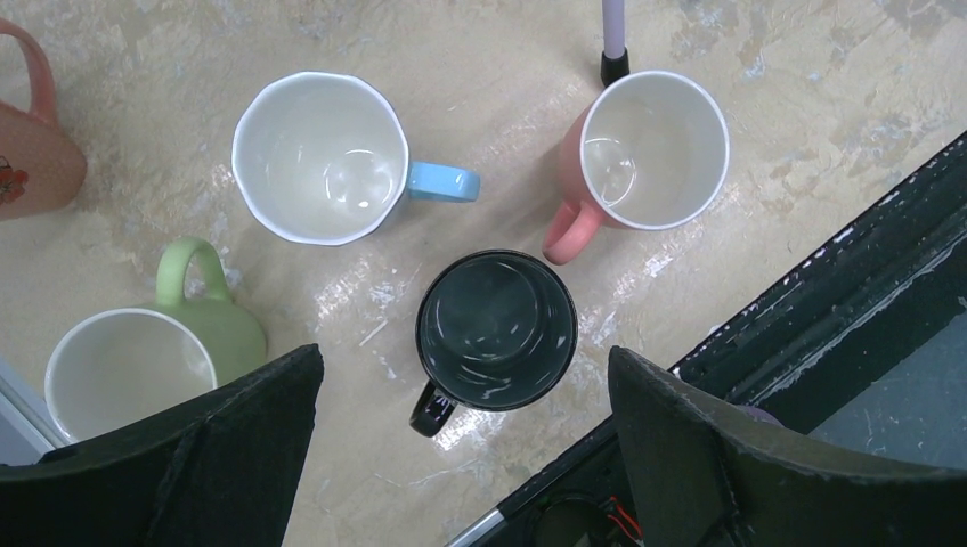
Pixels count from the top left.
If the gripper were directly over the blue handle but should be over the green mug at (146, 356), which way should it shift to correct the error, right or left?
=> left
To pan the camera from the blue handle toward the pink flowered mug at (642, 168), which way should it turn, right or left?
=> right
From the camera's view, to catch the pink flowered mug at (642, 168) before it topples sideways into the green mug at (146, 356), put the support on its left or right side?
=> left
